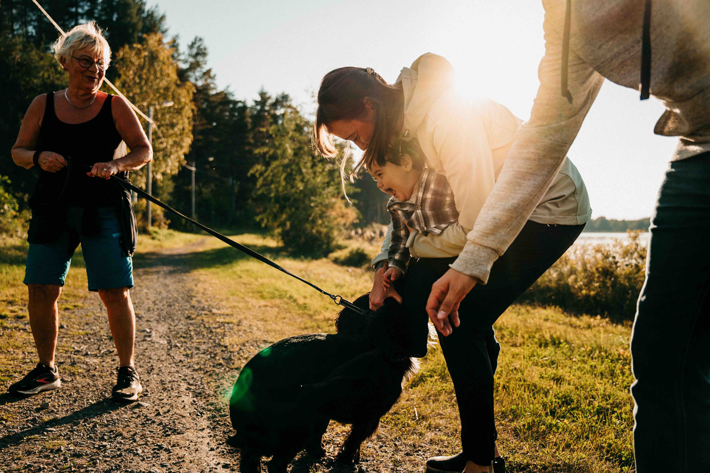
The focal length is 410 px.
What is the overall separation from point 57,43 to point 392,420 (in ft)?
9.98

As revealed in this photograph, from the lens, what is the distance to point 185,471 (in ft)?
6.01

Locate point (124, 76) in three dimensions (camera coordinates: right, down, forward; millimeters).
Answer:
(-9004, -6275, 16141)

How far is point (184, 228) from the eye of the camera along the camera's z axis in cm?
2845

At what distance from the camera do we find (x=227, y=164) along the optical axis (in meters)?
34.9

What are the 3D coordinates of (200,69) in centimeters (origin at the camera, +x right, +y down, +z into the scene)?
(-1304, -1410, 3475)

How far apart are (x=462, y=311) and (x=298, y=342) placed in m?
0.76

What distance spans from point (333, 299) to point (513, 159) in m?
1.38

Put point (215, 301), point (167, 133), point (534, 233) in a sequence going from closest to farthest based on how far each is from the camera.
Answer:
point (534, 233) < point (215, 301) < point (167, 133)

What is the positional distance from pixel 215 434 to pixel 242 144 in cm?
3656

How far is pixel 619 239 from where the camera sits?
22.6 feet

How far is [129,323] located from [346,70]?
2.02 metres

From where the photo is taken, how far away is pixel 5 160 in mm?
15703

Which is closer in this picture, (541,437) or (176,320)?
(541,437)

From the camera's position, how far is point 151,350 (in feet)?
11.5

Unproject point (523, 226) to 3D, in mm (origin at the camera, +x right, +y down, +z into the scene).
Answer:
(520, -30, 1273)

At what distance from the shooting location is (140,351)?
345 cm

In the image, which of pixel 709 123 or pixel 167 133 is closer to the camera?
pixel 709 123

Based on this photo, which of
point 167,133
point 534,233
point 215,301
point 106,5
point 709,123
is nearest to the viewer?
point 709,123

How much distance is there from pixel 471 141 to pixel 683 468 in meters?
1.02

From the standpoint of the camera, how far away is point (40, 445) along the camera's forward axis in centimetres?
195

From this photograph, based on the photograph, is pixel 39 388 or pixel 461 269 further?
pixel 39 388

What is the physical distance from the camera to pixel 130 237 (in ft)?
8.30
